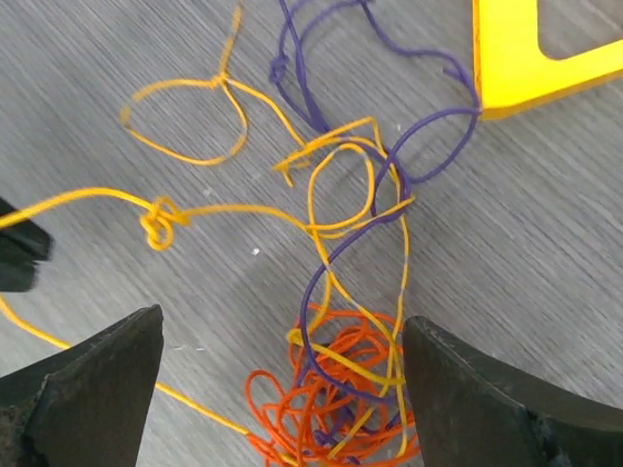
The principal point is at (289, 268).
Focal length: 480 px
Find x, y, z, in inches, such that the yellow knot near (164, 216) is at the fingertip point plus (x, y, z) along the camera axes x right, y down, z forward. (-2.1, -1.6, 2.6)
